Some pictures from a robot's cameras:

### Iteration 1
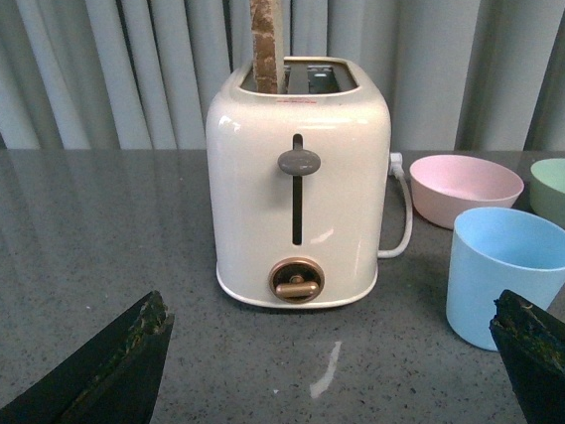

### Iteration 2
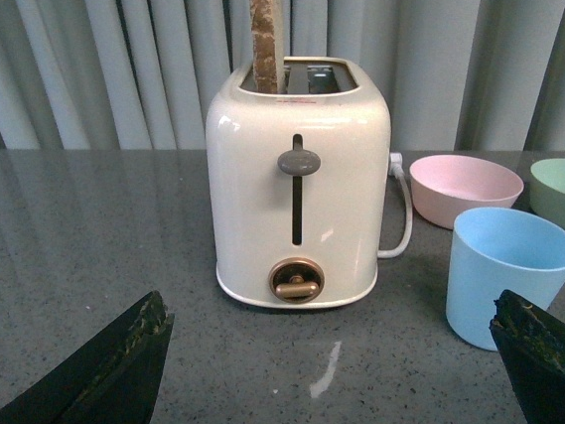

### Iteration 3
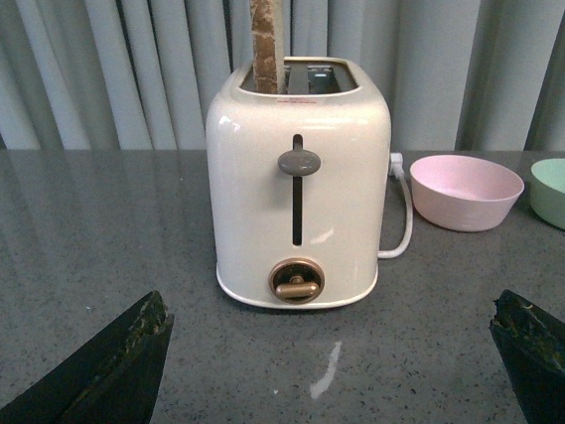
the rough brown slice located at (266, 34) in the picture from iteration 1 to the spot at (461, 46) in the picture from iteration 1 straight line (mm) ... 368
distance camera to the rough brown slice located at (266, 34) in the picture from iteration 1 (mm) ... 285
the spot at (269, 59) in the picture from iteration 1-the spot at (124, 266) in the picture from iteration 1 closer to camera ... spot at (269, 59) in the picture from iteration 1
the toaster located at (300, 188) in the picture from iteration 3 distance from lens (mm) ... 235
